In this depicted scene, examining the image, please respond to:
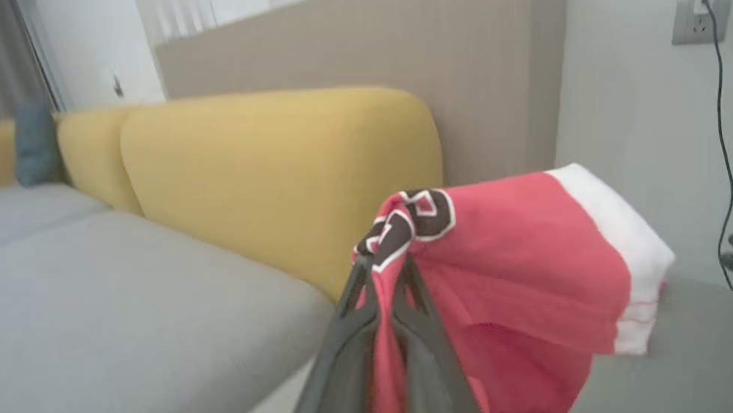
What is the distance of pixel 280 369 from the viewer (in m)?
0.57

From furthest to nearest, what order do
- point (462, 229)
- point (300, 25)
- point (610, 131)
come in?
point (300, 25) > point (610, 131) > point (462, 229)

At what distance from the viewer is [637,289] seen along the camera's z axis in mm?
106

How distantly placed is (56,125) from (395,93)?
6.466ft

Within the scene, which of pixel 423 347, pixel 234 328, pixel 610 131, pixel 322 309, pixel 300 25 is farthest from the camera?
pixel 300 25

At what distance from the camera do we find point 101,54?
1.95 m

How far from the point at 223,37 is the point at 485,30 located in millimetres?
917

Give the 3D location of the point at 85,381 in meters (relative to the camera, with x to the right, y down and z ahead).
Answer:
(-0.389, 0.242, 0.492)

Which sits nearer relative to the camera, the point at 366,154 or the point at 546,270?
the point at 546,270

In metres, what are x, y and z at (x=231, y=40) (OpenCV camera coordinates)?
(-0.442, -0.544, 1.239)

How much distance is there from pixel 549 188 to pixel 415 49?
0.78 meters

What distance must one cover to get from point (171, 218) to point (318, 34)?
0.74 meters

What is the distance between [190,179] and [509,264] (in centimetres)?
106.0

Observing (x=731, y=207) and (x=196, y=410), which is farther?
(x=731, y=207)

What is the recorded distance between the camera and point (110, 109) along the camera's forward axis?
1.54 metres

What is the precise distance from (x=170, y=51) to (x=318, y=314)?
137.1cm

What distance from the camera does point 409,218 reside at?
9.3 cm

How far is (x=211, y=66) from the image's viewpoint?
1370 mm

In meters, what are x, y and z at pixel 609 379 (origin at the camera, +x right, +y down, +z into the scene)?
(0.260, 0.185, 0.363)

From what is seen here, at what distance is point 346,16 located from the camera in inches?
36.03

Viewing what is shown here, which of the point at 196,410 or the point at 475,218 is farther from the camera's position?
the point at 196,410

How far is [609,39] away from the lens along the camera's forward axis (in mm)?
760

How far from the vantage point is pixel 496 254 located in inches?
4.14
